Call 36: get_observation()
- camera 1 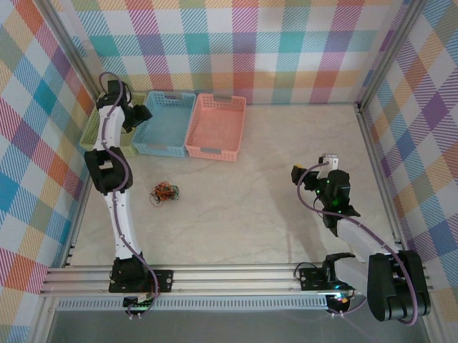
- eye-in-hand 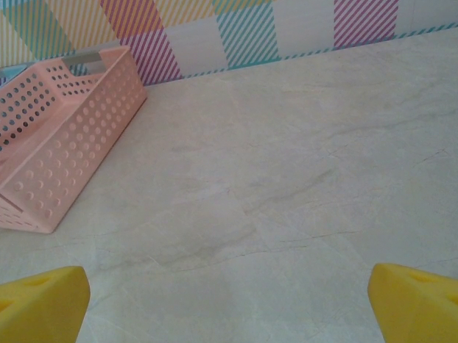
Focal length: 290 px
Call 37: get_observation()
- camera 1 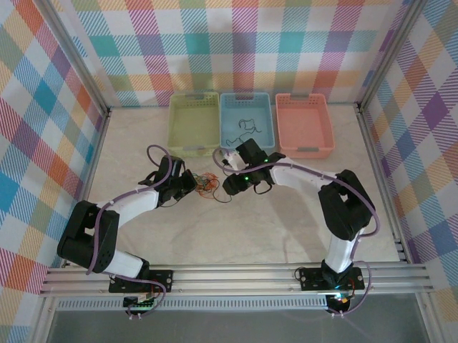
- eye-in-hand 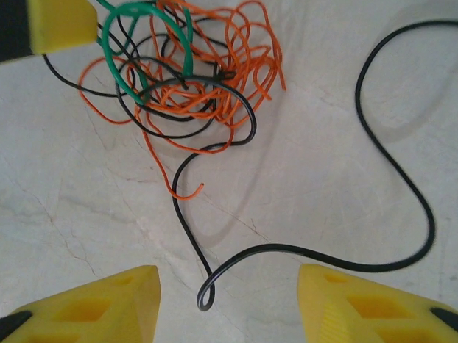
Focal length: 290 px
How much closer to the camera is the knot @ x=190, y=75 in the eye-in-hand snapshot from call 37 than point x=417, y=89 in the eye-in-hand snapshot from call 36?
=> 0.192 metres
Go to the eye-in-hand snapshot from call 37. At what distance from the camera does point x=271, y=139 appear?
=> 0.162 metres
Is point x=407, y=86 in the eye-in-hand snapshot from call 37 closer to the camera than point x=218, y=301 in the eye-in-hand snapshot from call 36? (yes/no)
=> Yes
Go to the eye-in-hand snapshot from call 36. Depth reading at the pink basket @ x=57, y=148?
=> 0.312 metres
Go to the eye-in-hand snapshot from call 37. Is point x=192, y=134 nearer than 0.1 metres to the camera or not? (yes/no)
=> No
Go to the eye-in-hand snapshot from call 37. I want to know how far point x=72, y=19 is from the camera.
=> 0.121 metres
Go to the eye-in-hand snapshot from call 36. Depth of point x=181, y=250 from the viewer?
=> 0.262 metres
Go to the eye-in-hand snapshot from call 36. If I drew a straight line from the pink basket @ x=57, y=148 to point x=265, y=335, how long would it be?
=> 0.278 metres
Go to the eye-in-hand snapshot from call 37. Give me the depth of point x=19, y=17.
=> 0.104 metres
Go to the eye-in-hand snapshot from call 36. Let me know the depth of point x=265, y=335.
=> 0.200 metres
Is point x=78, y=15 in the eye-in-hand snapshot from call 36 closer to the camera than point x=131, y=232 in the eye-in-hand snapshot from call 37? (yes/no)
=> No
